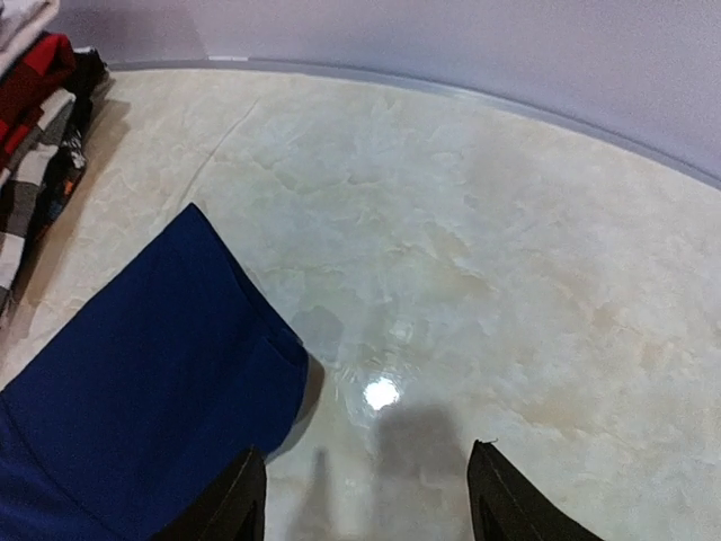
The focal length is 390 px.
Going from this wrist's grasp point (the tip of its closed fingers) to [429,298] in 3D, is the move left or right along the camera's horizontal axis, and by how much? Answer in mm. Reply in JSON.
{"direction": "right", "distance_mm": 33}

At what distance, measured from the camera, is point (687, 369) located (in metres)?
0.16

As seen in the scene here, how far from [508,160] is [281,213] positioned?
14.1 centimetres

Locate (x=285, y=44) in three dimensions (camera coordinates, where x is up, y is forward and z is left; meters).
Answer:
(0.182, 0.271, 0.062)

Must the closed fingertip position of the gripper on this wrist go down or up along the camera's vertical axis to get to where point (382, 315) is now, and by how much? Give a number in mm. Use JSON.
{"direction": "up", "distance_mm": 30}

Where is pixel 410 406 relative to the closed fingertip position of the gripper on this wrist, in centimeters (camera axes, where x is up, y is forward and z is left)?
(-1.1, 7.8, -2.1)

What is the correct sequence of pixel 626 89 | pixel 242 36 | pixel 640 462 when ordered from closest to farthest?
pixel 640 462
pixel 626 89
pixel 242 36

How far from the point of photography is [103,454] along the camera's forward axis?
0.17 metres

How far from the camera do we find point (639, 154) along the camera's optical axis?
0.21 metres

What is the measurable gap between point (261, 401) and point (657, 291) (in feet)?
0.74

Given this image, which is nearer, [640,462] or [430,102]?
[640,462]

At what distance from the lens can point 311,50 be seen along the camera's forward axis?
0.885 feet

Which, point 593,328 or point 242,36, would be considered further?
point 242,36

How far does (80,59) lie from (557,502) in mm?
419

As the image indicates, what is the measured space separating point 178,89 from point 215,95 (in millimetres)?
45

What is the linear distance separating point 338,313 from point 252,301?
0.04m

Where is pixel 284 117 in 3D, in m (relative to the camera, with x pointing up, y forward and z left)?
(0.104, 0.247, 0.054)

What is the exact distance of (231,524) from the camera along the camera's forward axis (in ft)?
0.22

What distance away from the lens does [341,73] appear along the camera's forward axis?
261 mm

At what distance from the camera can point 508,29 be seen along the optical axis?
19.9cm

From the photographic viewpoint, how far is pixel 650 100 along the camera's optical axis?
0.634 feet

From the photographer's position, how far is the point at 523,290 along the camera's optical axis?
0.19 m

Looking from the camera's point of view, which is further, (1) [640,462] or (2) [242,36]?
(2) [242,36]

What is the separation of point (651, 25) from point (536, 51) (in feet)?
0.26

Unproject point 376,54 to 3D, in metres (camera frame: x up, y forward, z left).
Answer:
(0.159, 0.255, -0.011)

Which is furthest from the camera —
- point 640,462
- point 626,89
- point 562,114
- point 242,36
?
point 242,36

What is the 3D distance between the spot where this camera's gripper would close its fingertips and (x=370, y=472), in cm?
7.8
